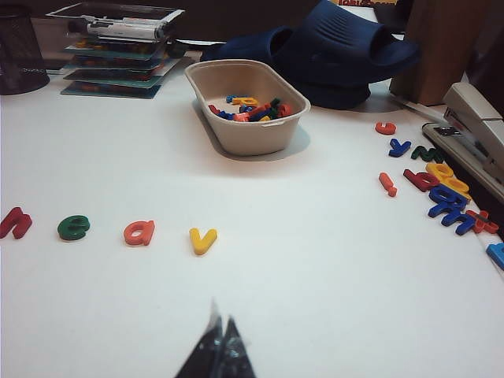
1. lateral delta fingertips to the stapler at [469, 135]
Right 23.6 centimeters
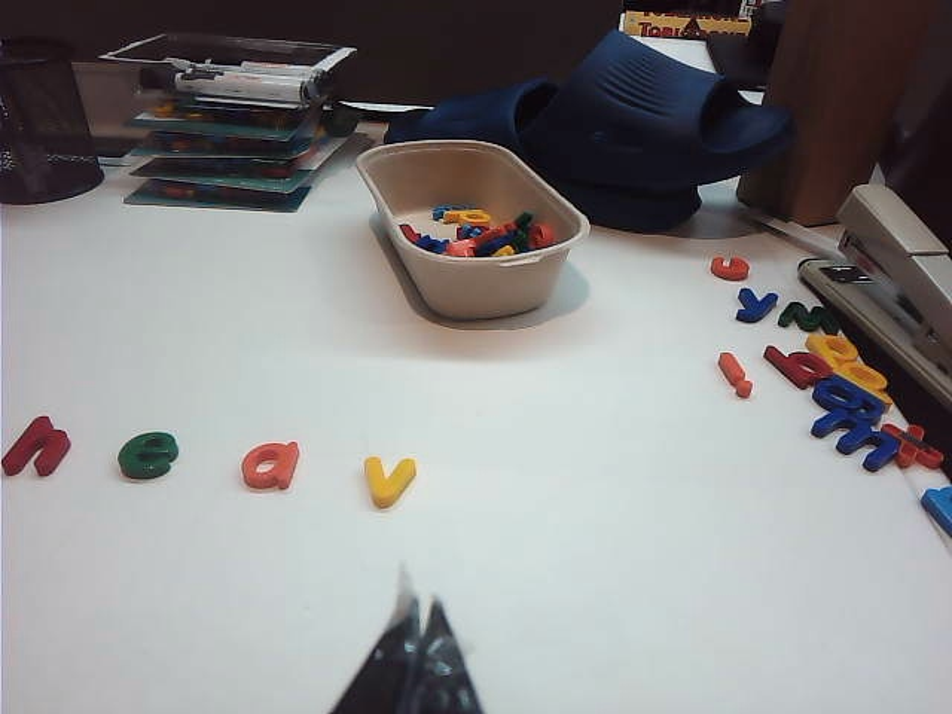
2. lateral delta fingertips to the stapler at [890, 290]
Right 24.4 centimeters
